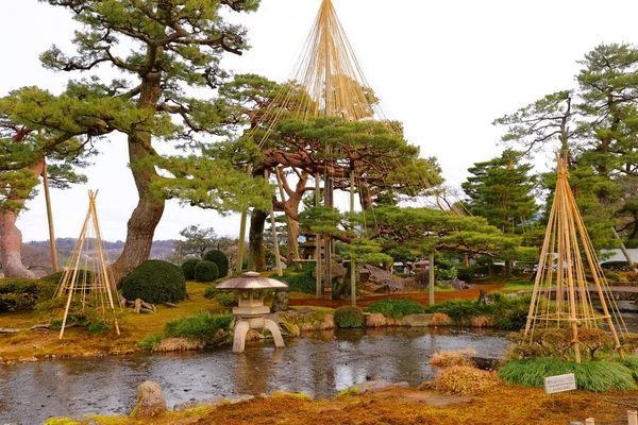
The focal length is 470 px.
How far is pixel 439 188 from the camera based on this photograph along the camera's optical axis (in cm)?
1462

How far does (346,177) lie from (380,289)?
5296mm

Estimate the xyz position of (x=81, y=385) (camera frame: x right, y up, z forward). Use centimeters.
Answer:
(-364, -265, 721)

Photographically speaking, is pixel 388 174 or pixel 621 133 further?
pixel 621 133

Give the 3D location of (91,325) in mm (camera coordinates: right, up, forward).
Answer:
(-5141, -2564, 10656)

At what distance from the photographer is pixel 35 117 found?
11266 millimetres

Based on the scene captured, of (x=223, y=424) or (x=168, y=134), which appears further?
(x=168, y=134)

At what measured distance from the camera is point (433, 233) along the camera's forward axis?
1446 cm

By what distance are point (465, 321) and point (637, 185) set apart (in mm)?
16811

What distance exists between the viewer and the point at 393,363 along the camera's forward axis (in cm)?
841

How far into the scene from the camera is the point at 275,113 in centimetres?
1702

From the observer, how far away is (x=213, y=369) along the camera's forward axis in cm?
822

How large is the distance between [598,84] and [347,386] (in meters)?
23.7

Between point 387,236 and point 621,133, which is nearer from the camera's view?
point 387,236

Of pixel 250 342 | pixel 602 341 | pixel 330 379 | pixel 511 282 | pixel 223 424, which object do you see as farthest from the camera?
pixel 511 282

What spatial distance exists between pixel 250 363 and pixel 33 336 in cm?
544

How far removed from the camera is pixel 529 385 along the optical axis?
599 centimetres

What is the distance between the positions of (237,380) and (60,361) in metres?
3.95

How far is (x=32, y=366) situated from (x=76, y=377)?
1533mm

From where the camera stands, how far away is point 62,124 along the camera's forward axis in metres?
12.0

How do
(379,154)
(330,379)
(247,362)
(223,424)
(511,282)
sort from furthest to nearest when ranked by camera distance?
(511,282) → (379,154) → (247,362) → (330,379) → (223,424)

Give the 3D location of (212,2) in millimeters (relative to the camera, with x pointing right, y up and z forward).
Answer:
(-2899, 5697, 12766)

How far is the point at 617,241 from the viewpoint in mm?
20016
